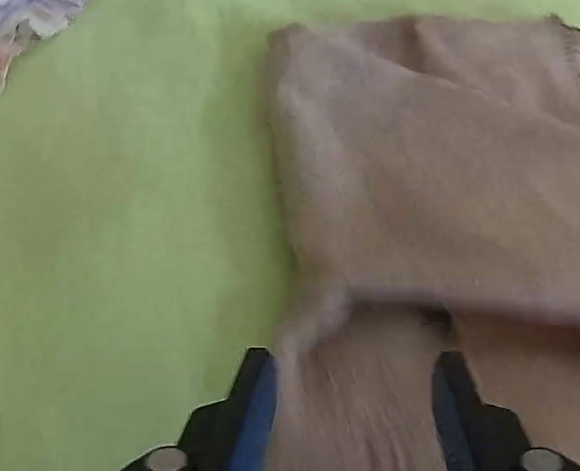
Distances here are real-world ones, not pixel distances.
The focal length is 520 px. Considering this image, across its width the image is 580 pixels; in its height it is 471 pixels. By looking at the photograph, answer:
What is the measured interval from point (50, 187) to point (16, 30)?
0.391 ft

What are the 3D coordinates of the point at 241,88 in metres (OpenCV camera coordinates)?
(-0.029, -0.083, 0.287)

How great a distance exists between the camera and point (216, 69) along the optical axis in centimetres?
29.1

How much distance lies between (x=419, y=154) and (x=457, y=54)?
0.323 feet

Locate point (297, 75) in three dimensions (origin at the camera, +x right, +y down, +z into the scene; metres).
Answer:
(0.003, -0.093, 0.292)

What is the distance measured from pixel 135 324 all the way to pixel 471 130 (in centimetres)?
21.1

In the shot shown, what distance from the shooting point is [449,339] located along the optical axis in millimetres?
217

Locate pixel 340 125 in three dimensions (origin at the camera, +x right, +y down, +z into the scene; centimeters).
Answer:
(2.7, -6.1, 28.2)

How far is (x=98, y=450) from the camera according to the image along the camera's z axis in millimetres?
183

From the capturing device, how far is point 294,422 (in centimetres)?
19.4

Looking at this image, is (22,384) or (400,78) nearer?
(22,384)

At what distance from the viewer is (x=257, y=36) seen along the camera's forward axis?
306mm

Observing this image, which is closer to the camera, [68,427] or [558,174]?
[68,427]

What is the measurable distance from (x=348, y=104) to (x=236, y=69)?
0.069 meters

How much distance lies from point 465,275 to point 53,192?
8.00 inches

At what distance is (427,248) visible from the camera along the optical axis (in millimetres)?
237

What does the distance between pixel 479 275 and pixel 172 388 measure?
0.471ft

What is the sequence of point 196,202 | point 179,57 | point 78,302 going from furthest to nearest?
point 179,57 > point 196,202 > point 78,302

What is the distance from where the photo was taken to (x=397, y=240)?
0.795 ft

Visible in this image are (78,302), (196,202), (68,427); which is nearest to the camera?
(68,427)

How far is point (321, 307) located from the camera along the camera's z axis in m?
0.217

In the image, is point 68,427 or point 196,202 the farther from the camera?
point 196,202

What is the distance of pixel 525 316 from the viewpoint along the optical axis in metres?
0.211
